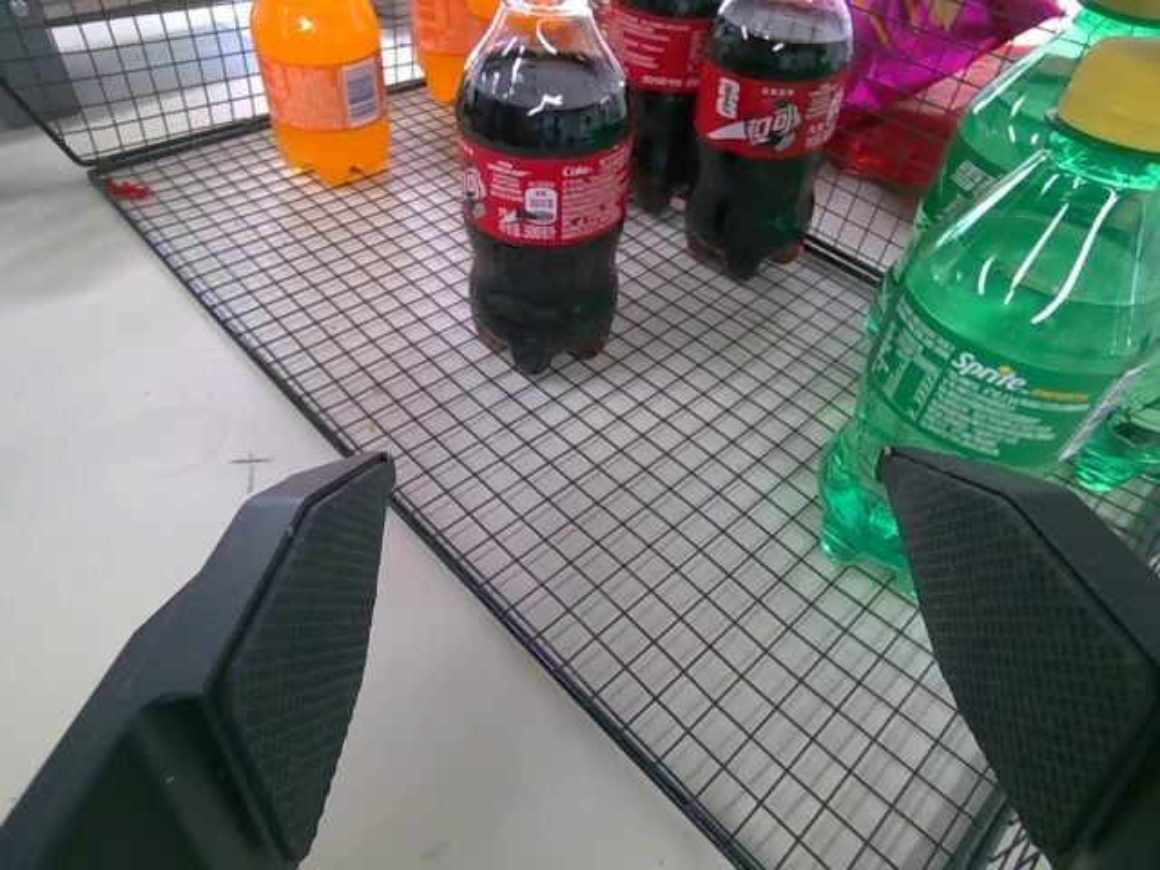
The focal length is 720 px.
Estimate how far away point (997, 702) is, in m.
0.076
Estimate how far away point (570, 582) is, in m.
0.242
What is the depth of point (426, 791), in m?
0.194
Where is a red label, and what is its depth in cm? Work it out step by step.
Position in the image: (751, 116)
Opposite edges: (696, 106), (835, 117)
Apparent size = sqrt((835 - 696)^2 + (117 - 106)^2) = 139 px
Physical size: about 6.0 cm
Depth = focal length * physical size / apparent size = 720 * 6.0 / 139 = 31.1 cm
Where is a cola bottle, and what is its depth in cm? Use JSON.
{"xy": [541, 104], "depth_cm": 23.7}
